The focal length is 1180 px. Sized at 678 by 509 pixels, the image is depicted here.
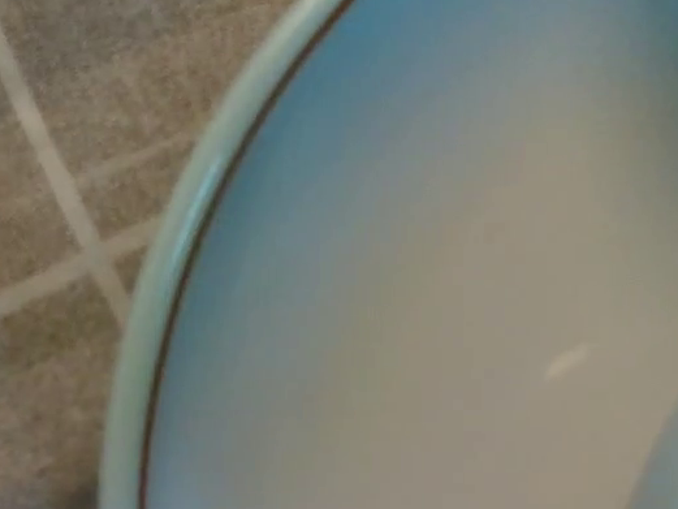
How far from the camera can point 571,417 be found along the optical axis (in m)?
0.16

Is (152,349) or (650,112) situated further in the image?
(650,112)

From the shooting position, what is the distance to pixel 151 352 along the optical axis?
0.14 m

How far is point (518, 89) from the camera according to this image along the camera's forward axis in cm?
15.5

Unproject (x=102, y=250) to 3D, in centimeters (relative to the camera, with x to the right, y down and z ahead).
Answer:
(-3.0, -0.1, 14.6)

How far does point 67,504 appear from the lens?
0.488 ft

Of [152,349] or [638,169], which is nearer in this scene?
[152,349]

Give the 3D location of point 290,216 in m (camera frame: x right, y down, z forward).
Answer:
(-0.006, -0.005, 0.146)

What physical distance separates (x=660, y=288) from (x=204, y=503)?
0.07 metres

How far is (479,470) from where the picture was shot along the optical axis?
15.9 centimetres

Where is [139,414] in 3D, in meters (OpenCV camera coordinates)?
(-0.024, 0.019, 0.141)

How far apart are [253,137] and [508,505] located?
6.0 centimetres

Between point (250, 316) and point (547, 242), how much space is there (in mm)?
41

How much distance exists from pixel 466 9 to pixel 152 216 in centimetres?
4.6

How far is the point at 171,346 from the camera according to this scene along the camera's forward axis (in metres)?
0.14

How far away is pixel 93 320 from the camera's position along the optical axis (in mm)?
147

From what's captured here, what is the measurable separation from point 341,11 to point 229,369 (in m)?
0.04

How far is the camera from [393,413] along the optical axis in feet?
0.51

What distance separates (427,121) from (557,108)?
18 millimetres

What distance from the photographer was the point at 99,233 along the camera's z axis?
5.75 inches
